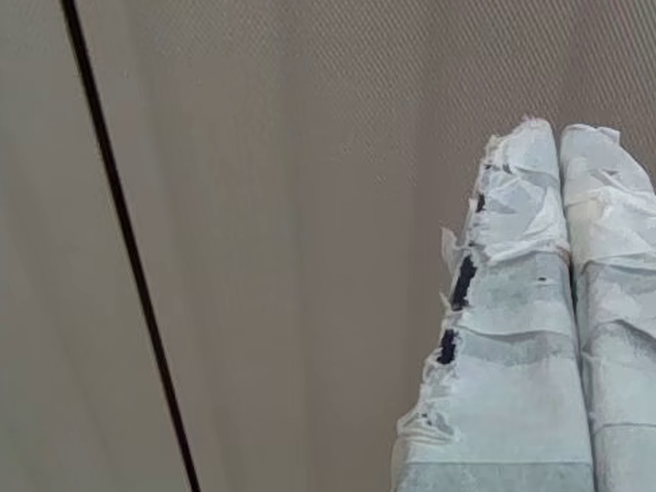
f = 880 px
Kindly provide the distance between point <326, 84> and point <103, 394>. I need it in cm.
21.6
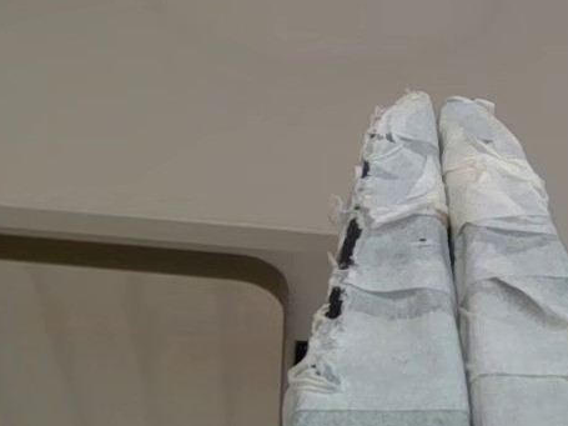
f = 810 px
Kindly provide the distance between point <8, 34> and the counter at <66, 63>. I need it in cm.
4.3
